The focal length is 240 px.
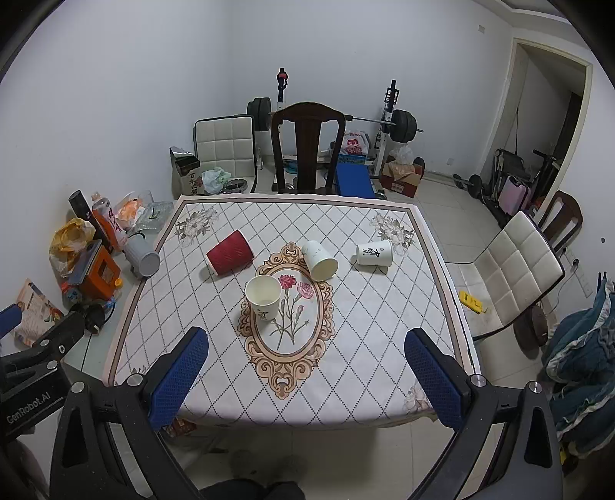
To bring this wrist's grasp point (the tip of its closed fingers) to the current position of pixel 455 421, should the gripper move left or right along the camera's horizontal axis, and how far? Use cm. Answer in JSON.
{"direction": "right", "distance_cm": 5.4}

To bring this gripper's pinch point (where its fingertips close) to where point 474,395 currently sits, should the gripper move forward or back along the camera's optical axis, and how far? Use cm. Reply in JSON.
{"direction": "back", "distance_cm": 7.0}

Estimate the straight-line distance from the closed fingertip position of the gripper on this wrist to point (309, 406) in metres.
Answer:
0.361

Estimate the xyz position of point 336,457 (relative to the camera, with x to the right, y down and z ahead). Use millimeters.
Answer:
(146, 909, 823)

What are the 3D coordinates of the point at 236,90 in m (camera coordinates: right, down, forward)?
(-0.656, -1.641, 1.762)

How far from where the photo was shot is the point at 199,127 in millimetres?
1242

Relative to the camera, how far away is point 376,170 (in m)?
2.211

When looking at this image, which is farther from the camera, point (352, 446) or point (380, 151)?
point (380, 151)

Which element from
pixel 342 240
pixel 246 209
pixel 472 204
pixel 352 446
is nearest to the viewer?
pixel 342 240

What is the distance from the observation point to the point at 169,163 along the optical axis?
3.485ft

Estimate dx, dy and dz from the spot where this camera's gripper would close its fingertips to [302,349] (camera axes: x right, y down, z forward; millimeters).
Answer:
(-8, 148, 347)

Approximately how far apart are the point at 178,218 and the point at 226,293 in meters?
0.382

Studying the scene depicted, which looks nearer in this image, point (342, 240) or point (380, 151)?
point (342, 240)

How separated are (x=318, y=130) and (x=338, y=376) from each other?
122.1 cm

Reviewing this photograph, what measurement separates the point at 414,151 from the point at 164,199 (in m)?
2.523

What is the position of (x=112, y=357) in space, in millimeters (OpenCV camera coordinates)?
(-480, 237, 405)

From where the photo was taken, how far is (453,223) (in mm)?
1979

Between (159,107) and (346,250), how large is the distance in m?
1.127

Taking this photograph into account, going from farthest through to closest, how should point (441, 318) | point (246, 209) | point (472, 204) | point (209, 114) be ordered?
point (472, 204) > point (209, 114) > point (246, 209) > point (441, 318)

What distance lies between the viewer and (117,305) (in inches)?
19.88

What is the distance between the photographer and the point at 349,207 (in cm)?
79.5

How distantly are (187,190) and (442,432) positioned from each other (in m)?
1.913

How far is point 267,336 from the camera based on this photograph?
1.612 ft

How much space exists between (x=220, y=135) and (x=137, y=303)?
120.0cm

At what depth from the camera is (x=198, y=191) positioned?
1207 millimetres

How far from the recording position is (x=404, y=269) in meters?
0.627

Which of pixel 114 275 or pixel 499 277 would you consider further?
pixel 499 277
